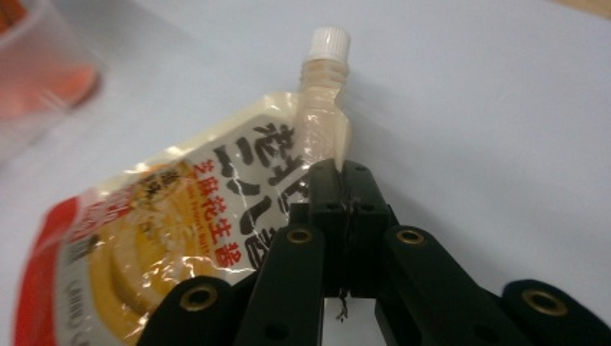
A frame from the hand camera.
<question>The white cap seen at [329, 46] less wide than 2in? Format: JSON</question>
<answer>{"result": true}</answer>
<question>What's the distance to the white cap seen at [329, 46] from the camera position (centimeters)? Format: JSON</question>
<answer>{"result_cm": 12.8}</answer>
